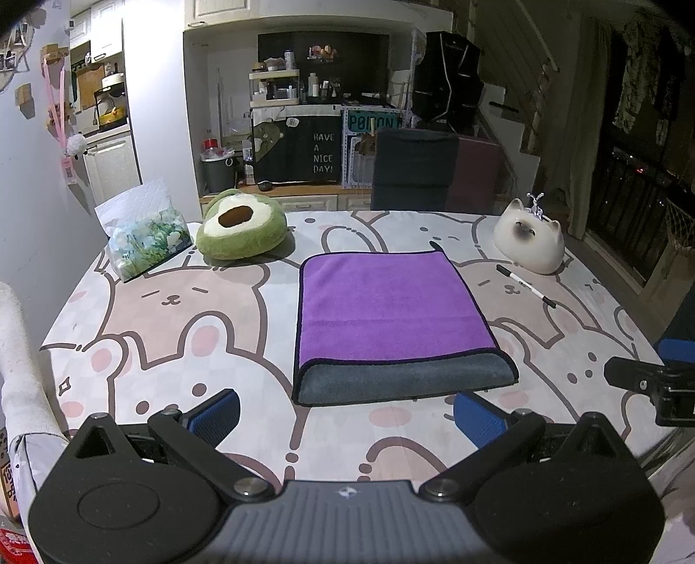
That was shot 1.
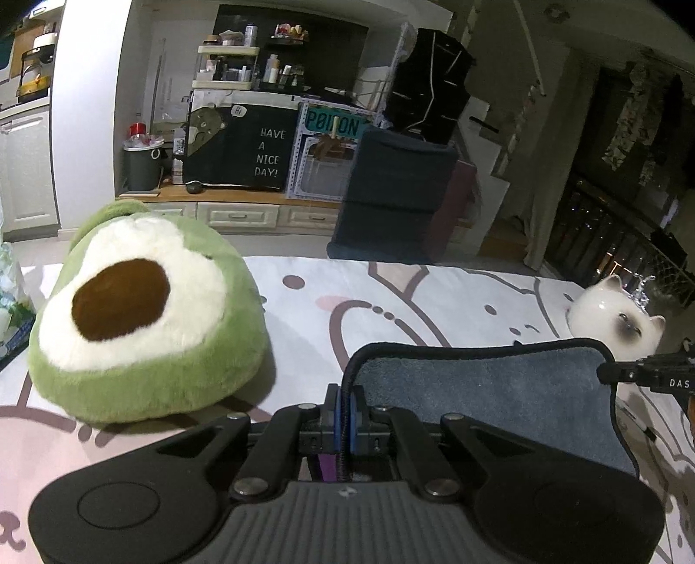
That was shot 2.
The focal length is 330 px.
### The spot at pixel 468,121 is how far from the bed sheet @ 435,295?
72.5 in.

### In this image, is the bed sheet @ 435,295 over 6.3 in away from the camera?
Yes.

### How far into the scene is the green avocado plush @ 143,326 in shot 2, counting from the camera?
5.8 in.

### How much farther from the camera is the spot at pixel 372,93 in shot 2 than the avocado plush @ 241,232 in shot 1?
40.1 in.

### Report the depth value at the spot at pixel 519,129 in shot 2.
69.1 in.

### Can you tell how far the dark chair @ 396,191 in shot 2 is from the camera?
39.3 in.

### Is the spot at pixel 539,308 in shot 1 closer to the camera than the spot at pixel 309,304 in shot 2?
No.

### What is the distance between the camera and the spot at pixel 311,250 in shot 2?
73.1 in.

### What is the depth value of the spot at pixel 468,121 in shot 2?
64.8 in.

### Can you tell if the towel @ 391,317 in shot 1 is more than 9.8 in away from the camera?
Yes.

